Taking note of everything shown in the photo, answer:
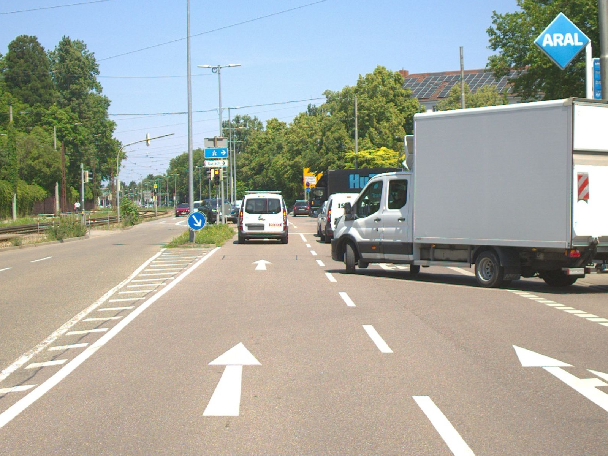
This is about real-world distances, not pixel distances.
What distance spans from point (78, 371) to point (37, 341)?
272 cm

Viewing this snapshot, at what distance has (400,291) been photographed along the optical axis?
22934 mm

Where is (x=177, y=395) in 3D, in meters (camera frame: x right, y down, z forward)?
(-1.02, 1.34, 10.48)

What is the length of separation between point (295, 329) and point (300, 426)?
6831 mm

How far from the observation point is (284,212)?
148 ft

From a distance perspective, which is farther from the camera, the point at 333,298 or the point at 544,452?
the point at 333,298

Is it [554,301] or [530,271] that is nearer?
[554,301]

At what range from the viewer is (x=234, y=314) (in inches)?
701

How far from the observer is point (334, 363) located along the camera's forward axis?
12540 millimetres

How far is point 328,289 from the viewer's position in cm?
2286

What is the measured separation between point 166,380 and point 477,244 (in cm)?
1401

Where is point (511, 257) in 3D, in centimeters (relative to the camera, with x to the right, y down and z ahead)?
(378, 54, 2386)

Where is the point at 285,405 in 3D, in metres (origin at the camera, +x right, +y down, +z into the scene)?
(-0.14, 1.35, 9.95)

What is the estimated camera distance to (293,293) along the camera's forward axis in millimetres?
21905

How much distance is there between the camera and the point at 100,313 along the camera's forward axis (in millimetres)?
17721

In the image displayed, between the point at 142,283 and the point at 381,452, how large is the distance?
16.3 m

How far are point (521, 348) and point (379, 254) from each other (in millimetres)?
13302

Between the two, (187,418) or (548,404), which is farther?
(548,404)

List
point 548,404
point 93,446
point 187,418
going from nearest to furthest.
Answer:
point 93,446 → point 187,418 → point 548,404

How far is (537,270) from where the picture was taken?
24.4 m

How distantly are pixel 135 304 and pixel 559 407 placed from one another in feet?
33.2

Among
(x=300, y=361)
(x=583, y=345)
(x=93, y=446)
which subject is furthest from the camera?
(x=583, y=345)

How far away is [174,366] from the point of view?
12265mm
